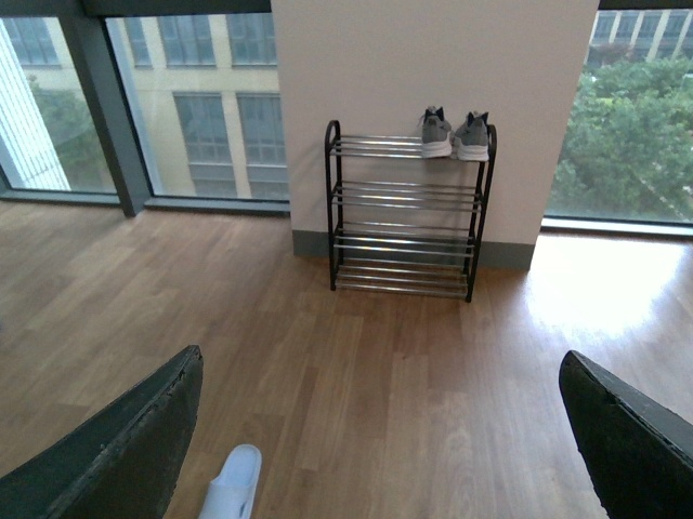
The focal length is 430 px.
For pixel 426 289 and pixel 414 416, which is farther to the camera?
pixel 426 289

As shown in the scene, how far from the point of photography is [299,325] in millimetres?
1260

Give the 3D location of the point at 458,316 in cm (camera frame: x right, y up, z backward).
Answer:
(33.7, -15.6, -130.0)

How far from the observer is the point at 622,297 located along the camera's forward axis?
54.47 inches

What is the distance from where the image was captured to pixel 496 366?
113.1cm

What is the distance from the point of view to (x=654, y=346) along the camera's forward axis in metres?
1.195

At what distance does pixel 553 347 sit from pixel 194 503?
97.2cm

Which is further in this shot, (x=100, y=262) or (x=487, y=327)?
(x=100, y=262)

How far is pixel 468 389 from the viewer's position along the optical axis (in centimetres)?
106.6

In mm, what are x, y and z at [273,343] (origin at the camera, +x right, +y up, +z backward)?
(-204, -219, -1200)

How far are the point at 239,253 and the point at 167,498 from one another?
1564mm

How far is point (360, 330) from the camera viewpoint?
4.089 feet

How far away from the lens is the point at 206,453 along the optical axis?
92.5 centimetres

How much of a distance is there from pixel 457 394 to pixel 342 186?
76.0 cm

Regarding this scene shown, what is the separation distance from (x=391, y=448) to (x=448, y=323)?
1.488 feet

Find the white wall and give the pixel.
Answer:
(401,55)

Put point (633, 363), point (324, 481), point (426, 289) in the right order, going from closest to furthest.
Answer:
point (324, 481), point (633, 363), point (426, 289)

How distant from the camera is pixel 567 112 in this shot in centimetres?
123.6
